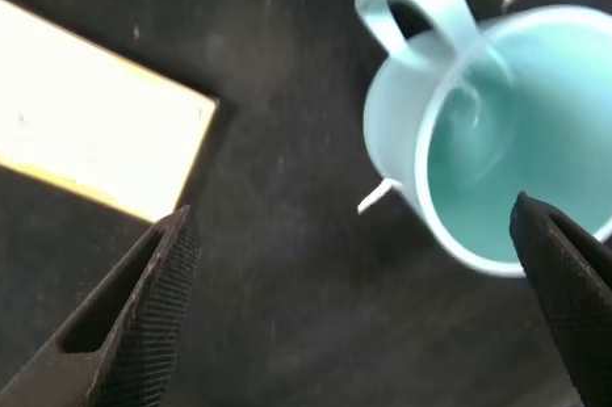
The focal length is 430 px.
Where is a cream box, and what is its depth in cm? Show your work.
Pixel: (65, 120)
Edge pixels: (38, 179), (90, 42)
Span in the image = √((90 − 38)² + (179 − 42)²) = 147 px
Actual span ≈ 6.2 cm
Distance = focal length × actual span ÷ span in the image = 430 × 6.2 ÷ 147 = 18.1 cm
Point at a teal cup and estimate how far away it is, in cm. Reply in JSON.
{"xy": [525, 126], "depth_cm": 18.5}
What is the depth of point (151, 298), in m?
0.088
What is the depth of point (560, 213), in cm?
10.5
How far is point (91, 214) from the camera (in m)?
0.203
